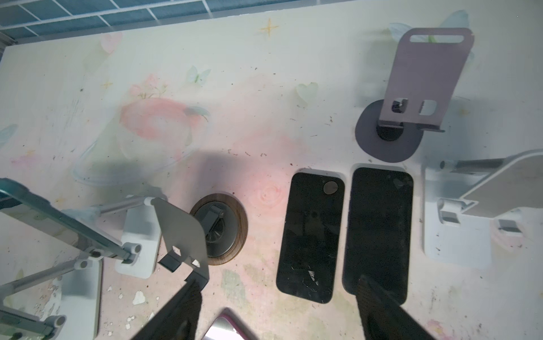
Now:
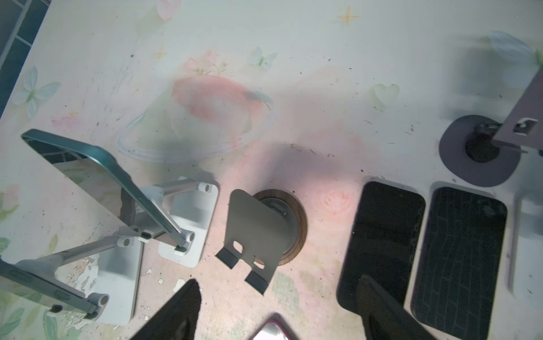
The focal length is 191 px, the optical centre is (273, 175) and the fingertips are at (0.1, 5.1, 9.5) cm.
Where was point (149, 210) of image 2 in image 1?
[76, 228]
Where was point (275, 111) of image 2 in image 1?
[212, 122]
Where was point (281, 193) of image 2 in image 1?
[221, 196]
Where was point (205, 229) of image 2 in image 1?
[155, 240]
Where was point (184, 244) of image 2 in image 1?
[130, 257]
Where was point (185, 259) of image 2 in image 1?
[139, 271]
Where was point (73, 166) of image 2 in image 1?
out of view
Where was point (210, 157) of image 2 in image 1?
[157, 172]
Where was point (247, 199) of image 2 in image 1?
[165, 205]
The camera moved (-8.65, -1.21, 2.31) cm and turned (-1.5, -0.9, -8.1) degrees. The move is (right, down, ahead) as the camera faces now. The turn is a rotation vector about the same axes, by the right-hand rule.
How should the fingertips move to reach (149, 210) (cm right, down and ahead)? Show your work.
In image 1: (76, 228)
Lens distortion: small
With the camera's turn undone = (76, 228) rotated by (1.5, 0.9, 8.1) degrees = (78, 194)
Disparity in x = 78 - 149 = -71 px
Pixels from centre = 78 - 273 = -195 px
Depth = (focal length * move right - pixels from centre * move ahead) / disparity = (191 * (-8.65) - (-195) * 2.31) / (-71) = (-1652.15 - (-450.45)) / (-71) = -1201.7 / (-71) = 16.9 cm
Right of the camera ~ -11.0 cm
Down from the camera ~ 2.8 cm
Offset = (right, down, depth) - fingertips = (-11.0, 2.8, 16.9) - (0.1, 5.1, 9.5) = (-11.1, -2.3, 7.4) cm
Between the fingers? no
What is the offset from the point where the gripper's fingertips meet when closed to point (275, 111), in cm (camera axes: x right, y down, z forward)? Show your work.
In image 1: (212, 122)
Lens distortion: small
With the camera's turn undone = (212, 122) rotated by (1.5, 0.9, 8.1) degrees = (223, 109)
Disparity in x = 223 - 275 = -52 px
Pixels from centre = 223 - 273 = -50 px
Depth = (focal length * move right - pixels from centre * move ahead) / disparity = (191 * (-8.65) - (-50) * 2.31) / (-52) = (-1652.15 - (-115.5)) / (-52) = -1536.65 / (-52) = 29.6 cm
Right of the camera ~ 0.3 cm
Down from the camera ~ -9.3 cm
Offset = (right, down, depth) - fingertips = (0.3, -9.3, 29.6) - (0.1, 5.1, 9.5) = (0.2, -14.4, 20.1) cm
Between the fingers? no
